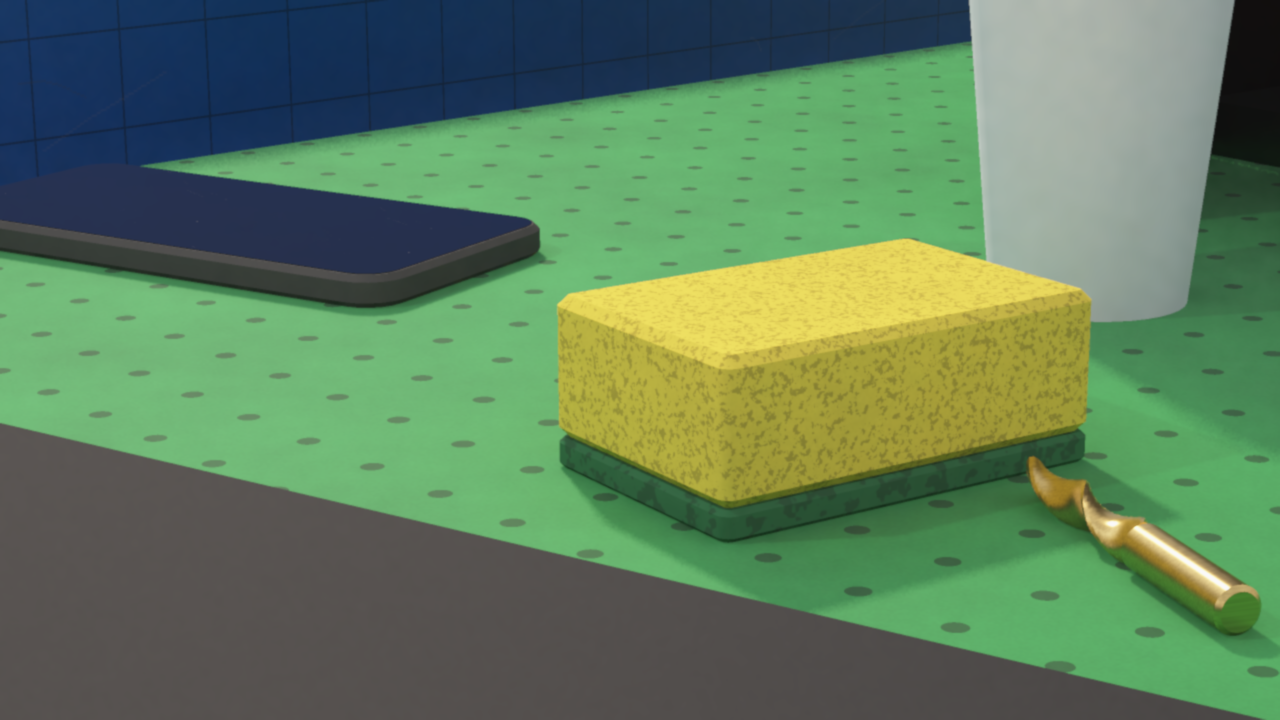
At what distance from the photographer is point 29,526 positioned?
16.73 inches

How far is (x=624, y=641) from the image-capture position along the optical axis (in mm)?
375

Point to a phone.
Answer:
(257, 234)

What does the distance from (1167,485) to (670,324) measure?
0.098 meters

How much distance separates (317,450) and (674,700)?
166 millimetres

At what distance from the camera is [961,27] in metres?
1.160

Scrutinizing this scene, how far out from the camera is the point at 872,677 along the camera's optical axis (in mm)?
362

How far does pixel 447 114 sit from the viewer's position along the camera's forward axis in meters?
0.982

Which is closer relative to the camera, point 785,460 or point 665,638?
point 665,638

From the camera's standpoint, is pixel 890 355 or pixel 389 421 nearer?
pixel 890 355

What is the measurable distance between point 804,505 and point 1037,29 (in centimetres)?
16.6

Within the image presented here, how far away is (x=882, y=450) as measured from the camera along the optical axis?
46.5 centimetres

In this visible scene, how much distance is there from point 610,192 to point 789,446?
0.957ft

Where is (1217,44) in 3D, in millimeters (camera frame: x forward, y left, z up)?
(584, -130, 71)

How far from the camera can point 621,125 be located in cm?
83.6

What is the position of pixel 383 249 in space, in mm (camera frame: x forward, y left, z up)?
(632, 62, 27)

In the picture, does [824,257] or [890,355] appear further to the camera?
[824,257]

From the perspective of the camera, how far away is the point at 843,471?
0.461 meters
